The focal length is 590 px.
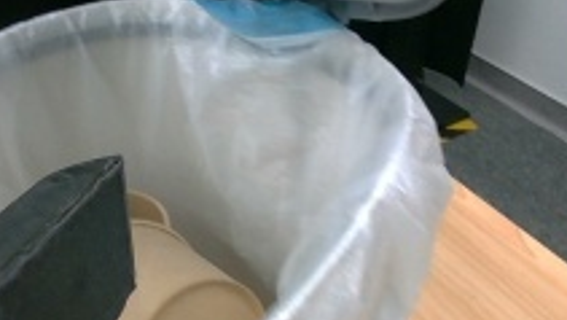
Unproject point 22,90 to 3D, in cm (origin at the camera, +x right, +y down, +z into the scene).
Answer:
(-11.9, -3.2, 27.6)

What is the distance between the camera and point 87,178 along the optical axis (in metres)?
0.086

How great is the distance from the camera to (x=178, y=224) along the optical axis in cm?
34.7

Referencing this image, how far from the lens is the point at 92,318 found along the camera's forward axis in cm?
8.3

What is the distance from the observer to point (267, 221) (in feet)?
1.046

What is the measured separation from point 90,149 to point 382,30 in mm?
1398

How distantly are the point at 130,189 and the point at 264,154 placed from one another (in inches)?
3.55

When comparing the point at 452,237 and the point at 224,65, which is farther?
the point at 452,237

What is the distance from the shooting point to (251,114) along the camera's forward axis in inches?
11.27

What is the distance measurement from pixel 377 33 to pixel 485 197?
54.8cm

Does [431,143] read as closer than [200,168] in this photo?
Yes

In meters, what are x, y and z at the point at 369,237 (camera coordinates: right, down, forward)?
(0.025, 0.022, 0.165)

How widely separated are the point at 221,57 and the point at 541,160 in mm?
1455

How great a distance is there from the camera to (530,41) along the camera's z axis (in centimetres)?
161.0

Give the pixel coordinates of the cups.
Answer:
[173,313]

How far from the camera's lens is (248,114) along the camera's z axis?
287mm

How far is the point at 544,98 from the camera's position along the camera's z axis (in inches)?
64.36

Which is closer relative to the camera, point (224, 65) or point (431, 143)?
point (431, 143)
